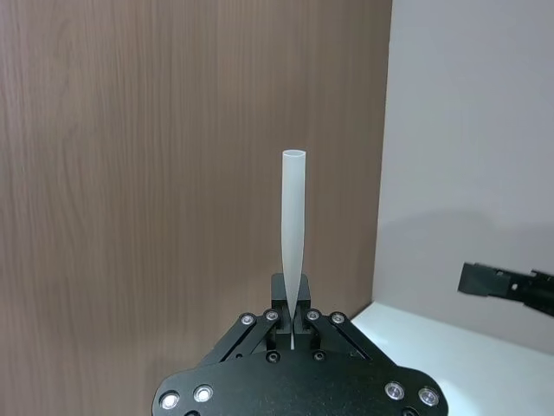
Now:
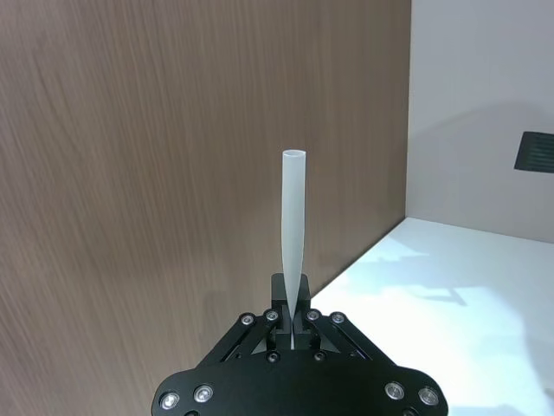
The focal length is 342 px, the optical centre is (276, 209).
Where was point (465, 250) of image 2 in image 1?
[427, 340]
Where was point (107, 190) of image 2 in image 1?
[101, 261]
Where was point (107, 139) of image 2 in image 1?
[110, 215]
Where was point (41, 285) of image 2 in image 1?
[16, 352]
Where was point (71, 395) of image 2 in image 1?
out of view
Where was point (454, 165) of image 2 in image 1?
[418, 257]
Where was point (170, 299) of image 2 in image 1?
[139, 373]
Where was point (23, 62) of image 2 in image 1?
[53, 147]
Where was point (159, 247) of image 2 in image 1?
[138, 319]
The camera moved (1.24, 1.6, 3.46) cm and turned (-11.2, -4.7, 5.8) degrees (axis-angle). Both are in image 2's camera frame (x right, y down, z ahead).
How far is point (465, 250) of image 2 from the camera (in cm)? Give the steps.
In image 1: (427, 340)
Lens distortion: small
Corrected for the turn = (427, 340) rotated by (11.2, 4.7, -5.8) degrees = (462, 255)
Parallax in y = 255 - 250 = 5 px, too small to triangulate
Depth by eye: about 66.5 cm
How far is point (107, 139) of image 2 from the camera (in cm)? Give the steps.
In image 1: (110, 215)
Lens distortion: small
Corrected for the turn = (110, 215) rotated by (11.2, 4.7, -5.8) degrees = (140, 164)
Parallax in x = 140 - 107 = 33 px
Pixels from centre = 140 - 276 = -136 px
Depth = (focal length * move right - pixels from centre * move ahead) / parallax = (342 * 1.24 - (-136) * 3.46) / 33 = (424.08 - (-470.56)) / 33 = 894.64 / 33 = 27.1 cm
